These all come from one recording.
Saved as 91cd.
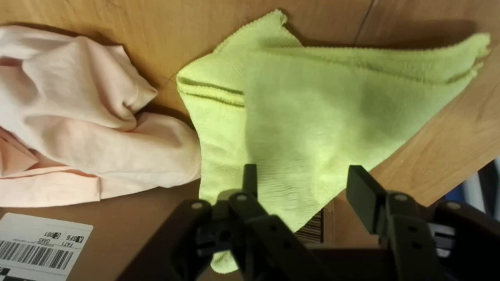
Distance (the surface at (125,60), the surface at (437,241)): 22 cm
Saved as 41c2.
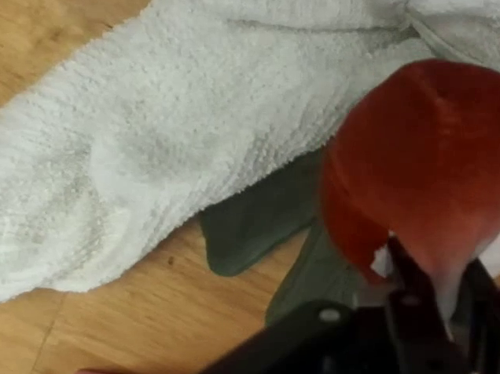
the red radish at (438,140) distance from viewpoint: 15 cm
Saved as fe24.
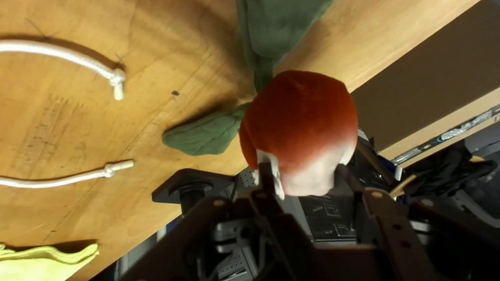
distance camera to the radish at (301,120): 15 cm
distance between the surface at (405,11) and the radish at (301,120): 13 cm
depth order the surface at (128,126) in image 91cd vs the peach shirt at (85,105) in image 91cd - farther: The surface at (128,126) in image 91cd
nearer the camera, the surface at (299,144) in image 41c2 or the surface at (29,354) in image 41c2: The surface at (299,144) in image 41c2
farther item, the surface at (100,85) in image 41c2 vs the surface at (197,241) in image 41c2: The surface at (197,241) in image 41c2
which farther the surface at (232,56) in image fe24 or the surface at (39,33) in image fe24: The surface at (232,56) in image fe24
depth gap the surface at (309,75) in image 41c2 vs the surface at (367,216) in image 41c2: 7 cm
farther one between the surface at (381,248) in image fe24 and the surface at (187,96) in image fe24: The surface at (187,96) in image fe24
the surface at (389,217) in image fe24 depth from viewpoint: 10 cm
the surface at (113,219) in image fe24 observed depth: 40 cm
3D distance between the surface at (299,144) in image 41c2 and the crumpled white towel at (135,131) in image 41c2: 6 cm
